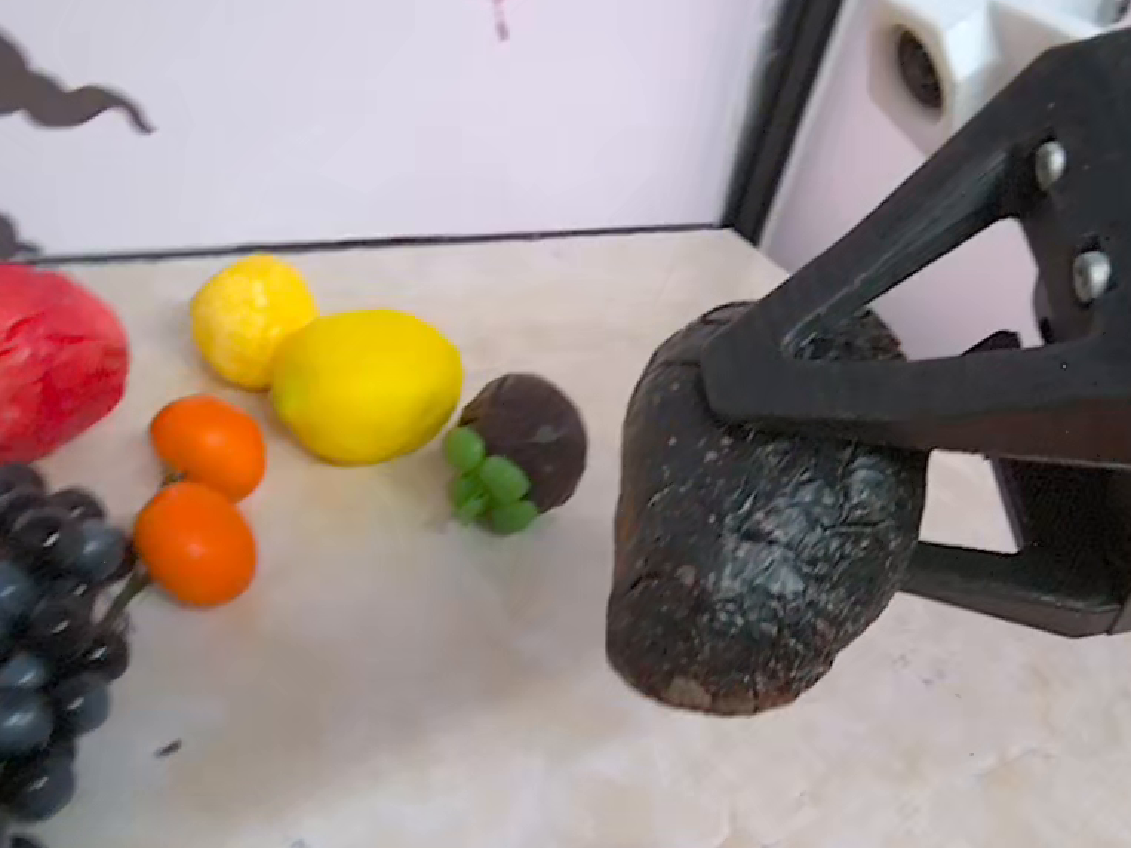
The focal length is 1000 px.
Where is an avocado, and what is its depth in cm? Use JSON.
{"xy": [764, 530], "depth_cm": 16.4}
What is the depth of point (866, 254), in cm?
17.0
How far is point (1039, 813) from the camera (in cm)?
44.3
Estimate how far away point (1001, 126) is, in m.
0.166
